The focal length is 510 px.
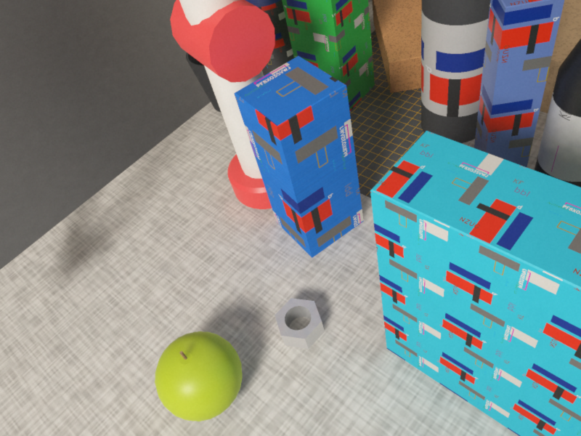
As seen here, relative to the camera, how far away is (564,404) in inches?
12.16

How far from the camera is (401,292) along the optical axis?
355 millimetres

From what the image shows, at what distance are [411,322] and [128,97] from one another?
7.577 ft

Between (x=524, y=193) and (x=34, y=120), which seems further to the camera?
(x=34, y=120)

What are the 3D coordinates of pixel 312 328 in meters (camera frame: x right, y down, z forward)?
(0.020, 0.098, 0.452)

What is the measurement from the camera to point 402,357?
0.437 metres

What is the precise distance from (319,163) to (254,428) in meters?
0.231

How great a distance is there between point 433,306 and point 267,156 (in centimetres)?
20.1

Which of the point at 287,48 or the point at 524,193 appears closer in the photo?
the point at 524,193

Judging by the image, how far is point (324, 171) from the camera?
0.459 meters

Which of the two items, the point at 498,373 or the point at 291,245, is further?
the point at 291,245

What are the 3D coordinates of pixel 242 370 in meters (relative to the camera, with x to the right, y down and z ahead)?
(-0.043, 0.138, 0.461)

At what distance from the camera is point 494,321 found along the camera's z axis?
0.299m

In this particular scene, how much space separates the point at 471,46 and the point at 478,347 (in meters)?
0.304

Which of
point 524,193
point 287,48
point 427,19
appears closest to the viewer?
point 524,193

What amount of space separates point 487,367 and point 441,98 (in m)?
0.311

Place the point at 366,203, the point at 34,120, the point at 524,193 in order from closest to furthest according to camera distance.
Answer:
the point at 524,193, the point at 366,203, the point at 34,120

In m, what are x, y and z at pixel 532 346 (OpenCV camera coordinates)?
(0.138, 0.073, 0.290)

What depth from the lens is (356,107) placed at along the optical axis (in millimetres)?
668

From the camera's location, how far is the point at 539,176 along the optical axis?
0.906 ft

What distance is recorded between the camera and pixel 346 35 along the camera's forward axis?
59.1cm

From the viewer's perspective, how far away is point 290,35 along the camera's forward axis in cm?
61.8

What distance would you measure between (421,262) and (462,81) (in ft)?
0.956
